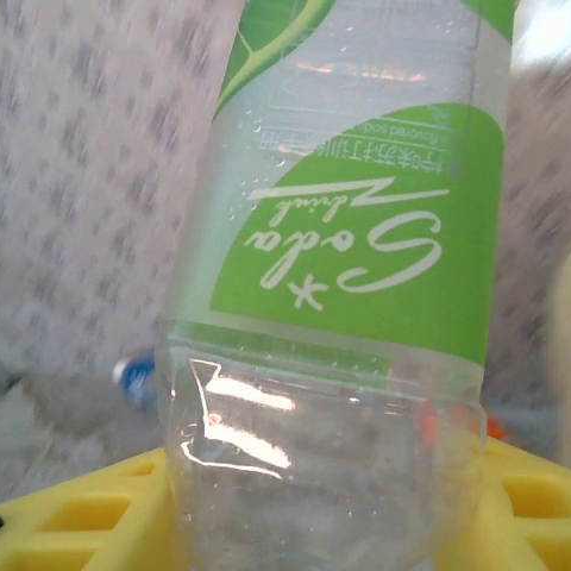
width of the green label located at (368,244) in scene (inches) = 1.6
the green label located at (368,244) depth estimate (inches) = 2.7
